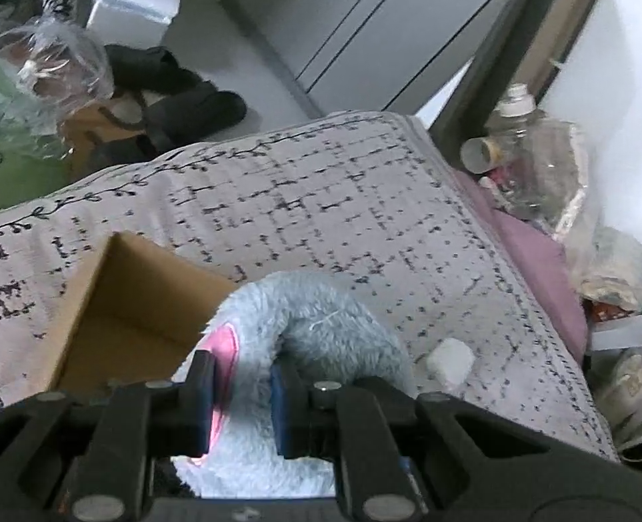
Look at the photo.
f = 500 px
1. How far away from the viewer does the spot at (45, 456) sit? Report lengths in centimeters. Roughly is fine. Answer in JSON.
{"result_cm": 7}
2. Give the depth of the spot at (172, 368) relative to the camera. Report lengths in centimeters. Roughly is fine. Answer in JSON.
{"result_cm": 32}
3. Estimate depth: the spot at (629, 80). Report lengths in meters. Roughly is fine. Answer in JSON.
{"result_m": 0.86}
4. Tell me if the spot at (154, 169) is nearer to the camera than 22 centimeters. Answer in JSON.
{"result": false}
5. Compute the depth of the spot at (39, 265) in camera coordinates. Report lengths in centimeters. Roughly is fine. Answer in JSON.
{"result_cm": 30}
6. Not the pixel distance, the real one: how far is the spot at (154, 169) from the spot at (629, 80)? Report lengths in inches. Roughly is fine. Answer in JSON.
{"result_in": 39}
